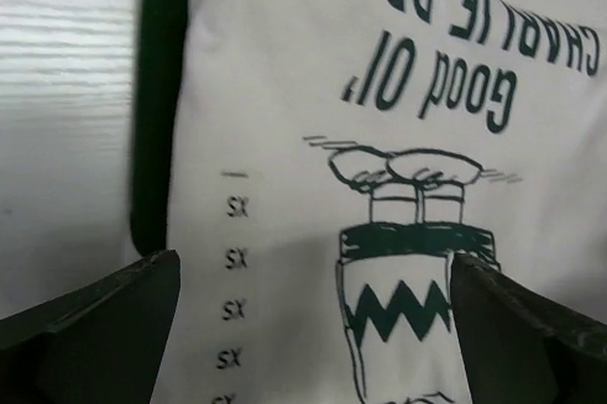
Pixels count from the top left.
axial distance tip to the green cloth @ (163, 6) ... 0.080 m
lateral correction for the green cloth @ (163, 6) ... Left
